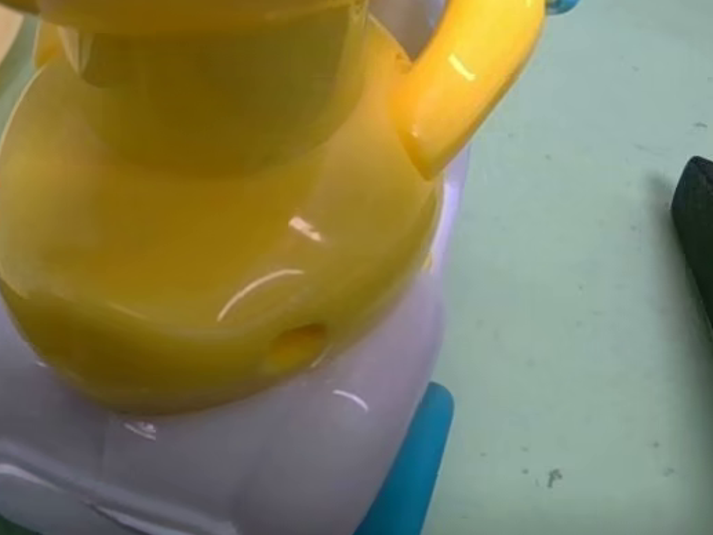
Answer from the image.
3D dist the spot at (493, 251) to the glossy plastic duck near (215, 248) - 7 cm
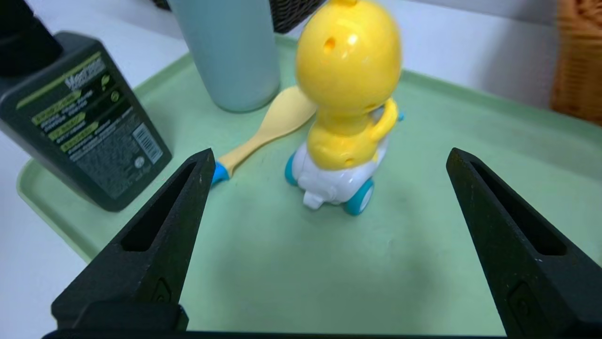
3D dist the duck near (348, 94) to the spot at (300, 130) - 12 cm
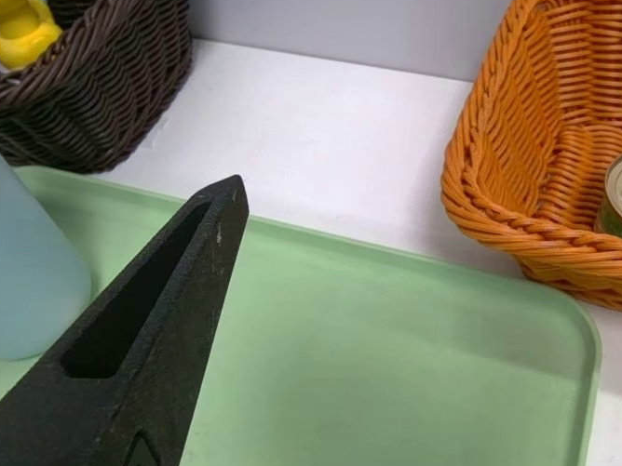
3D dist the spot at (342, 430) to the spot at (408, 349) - 5 cm
